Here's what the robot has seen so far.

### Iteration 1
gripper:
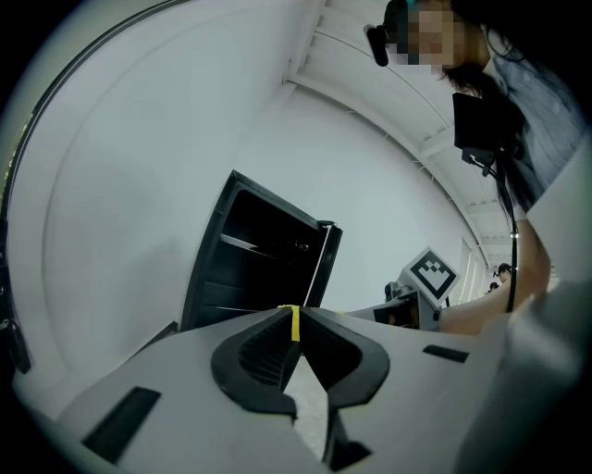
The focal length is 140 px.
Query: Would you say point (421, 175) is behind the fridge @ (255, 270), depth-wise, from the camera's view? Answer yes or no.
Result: Yes.

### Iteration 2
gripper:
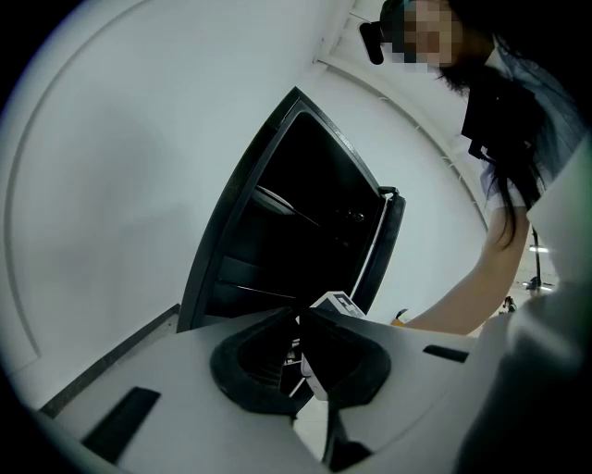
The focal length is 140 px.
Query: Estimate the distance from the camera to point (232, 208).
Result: ~6.5 inches.
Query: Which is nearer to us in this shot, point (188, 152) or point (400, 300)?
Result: Point (188, 152).
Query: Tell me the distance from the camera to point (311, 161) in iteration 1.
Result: ~46.5 inches.
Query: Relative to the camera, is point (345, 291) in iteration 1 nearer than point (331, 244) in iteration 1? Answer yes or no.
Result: No.
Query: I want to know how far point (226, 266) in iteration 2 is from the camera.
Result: ~17.8 inches.
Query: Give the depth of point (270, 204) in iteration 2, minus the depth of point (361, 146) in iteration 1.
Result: -38.4 inches.
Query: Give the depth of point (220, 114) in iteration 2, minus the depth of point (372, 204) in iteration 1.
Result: -31.0 inches.
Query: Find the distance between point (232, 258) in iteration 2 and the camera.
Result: ~18.0 inches.
